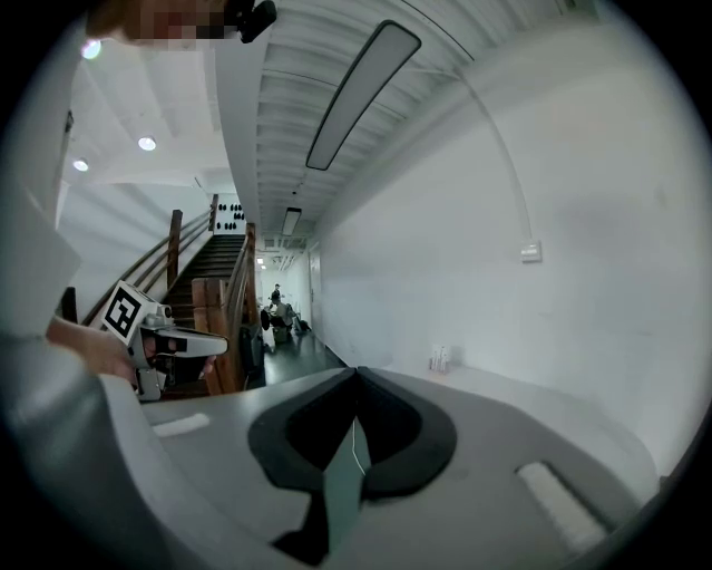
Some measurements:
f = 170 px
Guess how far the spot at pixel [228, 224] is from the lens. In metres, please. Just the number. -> 5.261
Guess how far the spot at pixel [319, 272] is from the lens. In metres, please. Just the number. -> 3.341
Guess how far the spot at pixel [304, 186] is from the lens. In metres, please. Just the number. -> 2.114
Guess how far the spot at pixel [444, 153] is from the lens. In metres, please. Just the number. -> 0.815
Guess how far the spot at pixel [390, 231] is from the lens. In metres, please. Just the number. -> 1.349
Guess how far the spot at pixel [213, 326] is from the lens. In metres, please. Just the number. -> 0.752
